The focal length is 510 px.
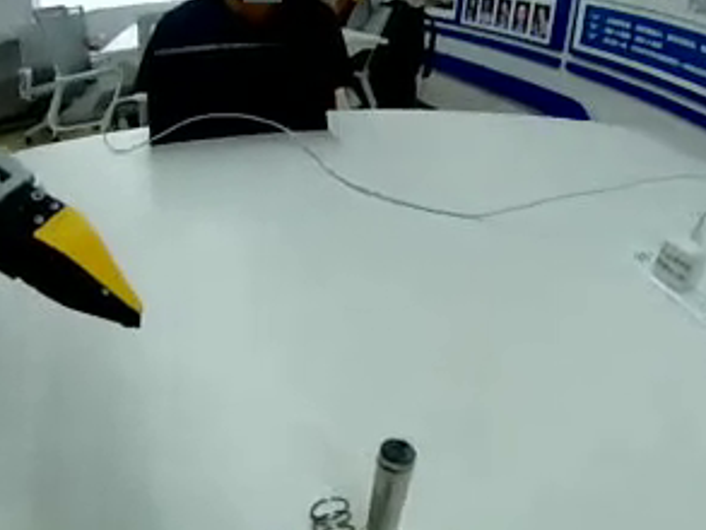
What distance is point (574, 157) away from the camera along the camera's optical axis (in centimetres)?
66.1

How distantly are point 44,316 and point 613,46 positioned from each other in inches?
107.77

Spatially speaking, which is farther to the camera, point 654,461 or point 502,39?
point 502,39

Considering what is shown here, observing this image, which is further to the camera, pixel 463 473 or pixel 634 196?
pixel 634 196

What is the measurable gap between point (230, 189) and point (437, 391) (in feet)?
0.972

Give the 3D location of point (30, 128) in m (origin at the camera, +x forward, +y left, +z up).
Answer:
(3.367, 2.564, 1.168)

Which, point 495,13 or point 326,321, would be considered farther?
point 495,13

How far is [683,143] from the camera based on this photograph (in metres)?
1.952

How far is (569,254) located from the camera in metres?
0.394

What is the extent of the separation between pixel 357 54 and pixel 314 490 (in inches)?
89.00

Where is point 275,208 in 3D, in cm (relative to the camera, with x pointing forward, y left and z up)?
(42.4, 6.5, 4.8)

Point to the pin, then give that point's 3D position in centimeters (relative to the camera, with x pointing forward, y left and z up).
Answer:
(389, 495), at (14.5, -1.1, -7.1)

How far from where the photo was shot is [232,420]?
0.220 metres

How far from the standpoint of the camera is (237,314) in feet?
0.957

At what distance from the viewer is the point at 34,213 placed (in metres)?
0.151

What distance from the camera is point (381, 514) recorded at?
0.500 ft

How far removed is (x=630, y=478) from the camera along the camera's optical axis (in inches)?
7.84

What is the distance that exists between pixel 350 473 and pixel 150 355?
0.419 ft
